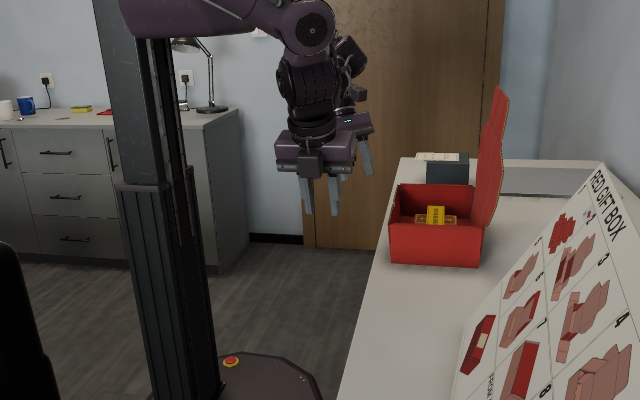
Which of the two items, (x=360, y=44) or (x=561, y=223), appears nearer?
(x=561, y=223)

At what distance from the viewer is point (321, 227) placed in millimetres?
2881

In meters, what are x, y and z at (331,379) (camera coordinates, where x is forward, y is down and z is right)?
(1.871, 0.655, 0.042)

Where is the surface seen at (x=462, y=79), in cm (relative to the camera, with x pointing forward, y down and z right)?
(245.4, -57.7, 68.2)

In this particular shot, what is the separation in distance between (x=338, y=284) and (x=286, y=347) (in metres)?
0.547

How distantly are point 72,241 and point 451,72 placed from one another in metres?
2.156

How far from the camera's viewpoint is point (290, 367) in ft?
5.048

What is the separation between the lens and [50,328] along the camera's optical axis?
89.17 inches

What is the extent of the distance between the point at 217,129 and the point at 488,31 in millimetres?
1363

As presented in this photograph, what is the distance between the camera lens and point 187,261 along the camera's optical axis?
1243mm

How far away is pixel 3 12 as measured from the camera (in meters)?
2.903

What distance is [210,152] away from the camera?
247.1cm

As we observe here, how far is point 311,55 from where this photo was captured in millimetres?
631

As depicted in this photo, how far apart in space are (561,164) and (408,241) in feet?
2.734

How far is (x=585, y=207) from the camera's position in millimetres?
589

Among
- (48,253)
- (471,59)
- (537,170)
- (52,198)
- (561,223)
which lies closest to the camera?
(561,223)

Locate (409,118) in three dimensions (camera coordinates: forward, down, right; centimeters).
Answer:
(257.1, -40.8, 44.9)

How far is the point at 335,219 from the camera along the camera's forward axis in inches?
112.03

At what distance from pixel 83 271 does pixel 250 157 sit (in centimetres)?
109.3

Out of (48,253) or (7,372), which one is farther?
(48,253)

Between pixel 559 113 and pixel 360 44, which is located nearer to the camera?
pixel 559 113

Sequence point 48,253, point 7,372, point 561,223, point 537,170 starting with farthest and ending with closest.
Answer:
point 48,253
point 537,170
point 7,372
point 561,223

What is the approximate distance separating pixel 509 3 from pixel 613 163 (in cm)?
116.9
